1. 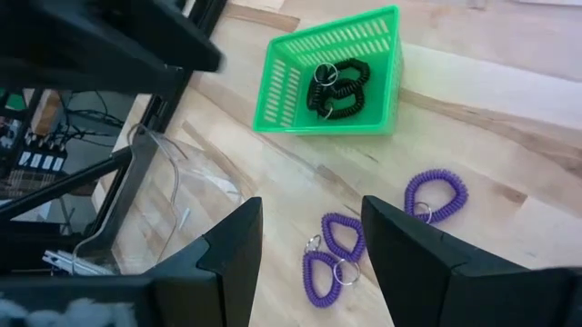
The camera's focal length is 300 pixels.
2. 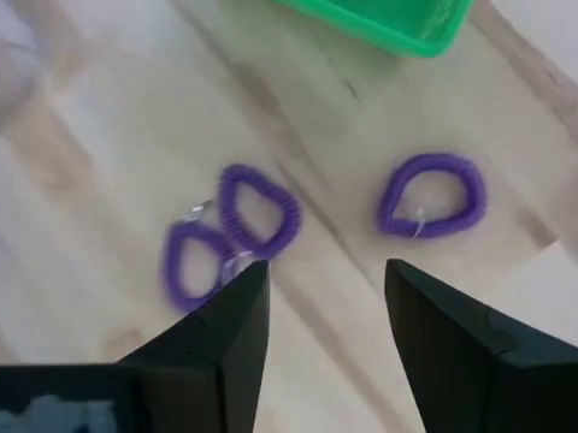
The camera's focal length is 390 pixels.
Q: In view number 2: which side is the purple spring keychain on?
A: right
